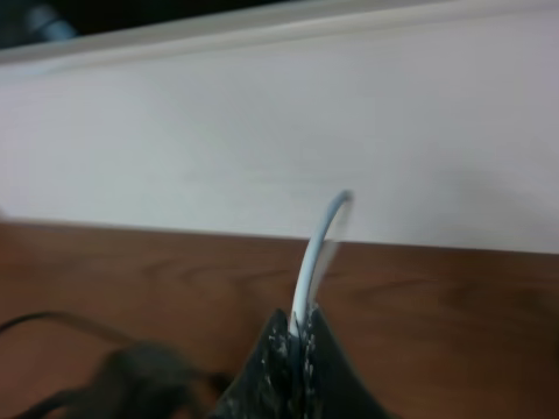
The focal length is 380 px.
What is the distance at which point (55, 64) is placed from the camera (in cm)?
54.3

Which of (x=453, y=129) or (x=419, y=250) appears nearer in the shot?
(x=453, y=129)

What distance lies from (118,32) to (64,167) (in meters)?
0.31

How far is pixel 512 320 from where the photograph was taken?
19.51 inches

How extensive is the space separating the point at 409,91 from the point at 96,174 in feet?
1.87

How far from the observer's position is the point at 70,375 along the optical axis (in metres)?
0.61

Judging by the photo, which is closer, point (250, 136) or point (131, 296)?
point (250, 136)

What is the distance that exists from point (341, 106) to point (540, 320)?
38.3cm

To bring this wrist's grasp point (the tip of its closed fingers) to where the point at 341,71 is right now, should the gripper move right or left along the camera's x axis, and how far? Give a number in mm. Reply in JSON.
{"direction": "right", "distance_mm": 71}

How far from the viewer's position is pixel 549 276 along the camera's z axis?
525mm

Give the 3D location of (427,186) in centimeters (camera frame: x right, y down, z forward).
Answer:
(20.8, -3.2, 52.2)

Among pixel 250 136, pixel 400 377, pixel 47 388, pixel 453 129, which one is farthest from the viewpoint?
pixel 47 388

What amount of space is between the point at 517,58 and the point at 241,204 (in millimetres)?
443

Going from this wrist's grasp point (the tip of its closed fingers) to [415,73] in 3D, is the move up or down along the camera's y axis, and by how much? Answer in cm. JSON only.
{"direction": "up", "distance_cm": 18.5}

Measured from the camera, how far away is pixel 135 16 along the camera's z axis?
533 millimetres

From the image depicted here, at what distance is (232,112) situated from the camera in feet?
1.70

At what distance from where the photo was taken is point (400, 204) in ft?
1.84

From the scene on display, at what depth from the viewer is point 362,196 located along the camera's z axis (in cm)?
56.8

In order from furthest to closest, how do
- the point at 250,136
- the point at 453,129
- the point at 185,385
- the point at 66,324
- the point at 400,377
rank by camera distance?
the point at 66,324 → the point at 250,136 → the point at 400,377 → the point at 453,129 → the point at 185,385

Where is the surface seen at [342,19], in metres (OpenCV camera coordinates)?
(0.068, -0.202, 0.397)

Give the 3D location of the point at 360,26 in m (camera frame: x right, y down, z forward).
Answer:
(0.086, -0.194, 0.395)

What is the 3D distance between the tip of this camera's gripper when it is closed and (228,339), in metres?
0.52

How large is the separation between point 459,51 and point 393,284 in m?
0.34

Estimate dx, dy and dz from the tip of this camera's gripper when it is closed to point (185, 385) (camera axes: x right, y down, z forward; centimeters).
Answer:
(-7.3, 10.1, 19.5)

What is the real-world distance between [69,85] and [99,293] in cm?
37.7

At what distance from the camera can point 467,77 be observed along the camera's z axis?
1.313 ft
